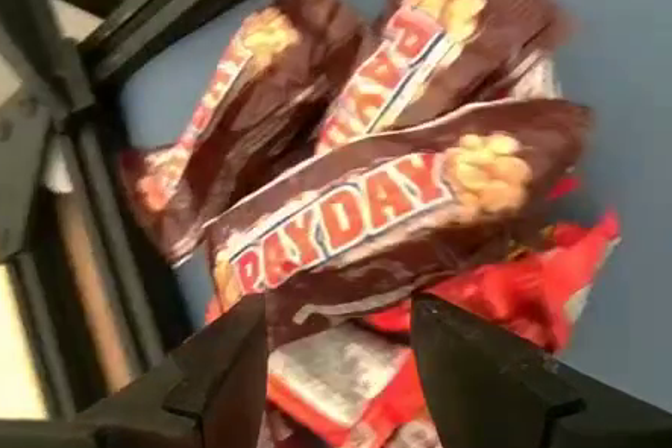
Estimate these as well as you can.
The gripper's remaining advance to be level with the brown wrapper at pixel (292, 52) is 4.1cm.
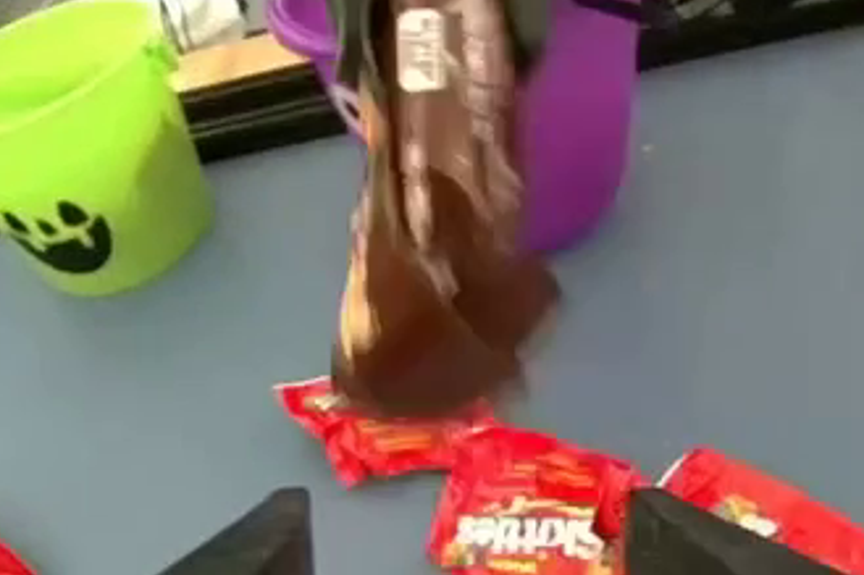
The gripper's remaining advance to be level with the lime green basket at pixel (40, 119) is 32.7cm.
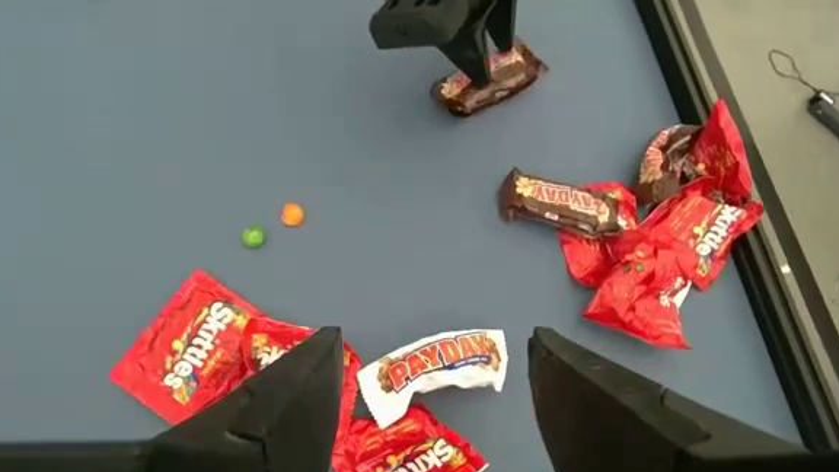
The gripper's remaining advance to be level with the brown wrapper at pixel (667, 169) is 27.8cm.
